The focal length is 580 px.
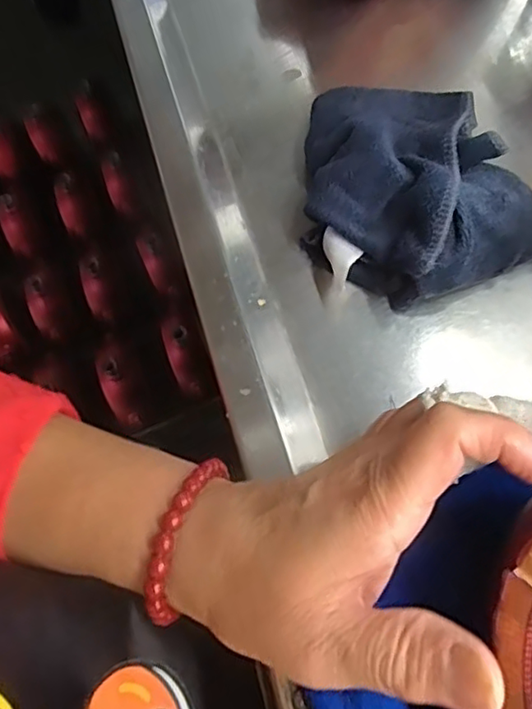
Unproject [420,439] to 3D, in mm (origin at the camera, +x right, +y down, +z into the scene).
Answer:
(55, 27, 213)

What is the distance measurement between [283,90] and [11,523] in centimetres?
30.9

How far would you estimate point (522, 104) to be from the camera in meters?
0.41

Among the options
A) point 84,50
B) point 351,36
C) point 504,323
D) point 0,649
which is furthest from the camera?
point 84,50

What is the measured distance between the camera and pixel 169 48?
17.51 inches

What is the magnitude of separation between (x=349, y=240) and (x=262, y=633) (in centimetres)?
19.4

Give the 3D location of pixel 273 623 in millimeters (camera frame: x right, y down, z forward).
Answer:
(4, 83, 213)

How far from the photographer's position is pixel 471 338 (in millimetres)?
334

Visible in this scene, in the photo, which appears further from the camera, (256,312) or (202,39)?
(202,39)

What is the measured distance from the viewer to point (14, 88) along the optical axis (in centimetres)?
114.3

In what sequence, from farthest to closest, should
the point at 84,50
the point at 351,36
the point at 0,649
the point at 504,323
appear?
the point at 84,50 → the point at 351,36 → the point at 504,323 → the point at 0,649

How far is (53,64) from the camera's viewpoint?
1110 mm

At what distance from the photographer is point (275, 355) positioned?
0.33m

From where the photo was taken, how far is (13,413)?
11.10 inches

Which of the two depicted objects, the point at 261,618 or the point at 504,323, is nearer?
the point at 261,618

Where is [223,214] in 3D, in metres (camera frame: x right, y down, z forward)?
(-0.027, -0.090, 0.358)

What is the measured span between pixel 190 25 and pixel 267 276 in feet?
0.86

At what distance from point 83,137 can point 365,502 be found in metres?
0.96

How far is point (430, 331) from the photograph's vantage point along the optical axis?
13.19 inches

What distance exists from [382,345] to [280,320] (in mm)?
61

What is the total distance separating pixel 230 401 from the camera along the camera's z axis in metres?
0.33

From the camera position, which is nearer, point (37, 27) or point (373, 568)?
point (373, 568)

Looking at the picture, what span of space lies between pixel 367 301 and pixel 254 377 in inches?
3.18
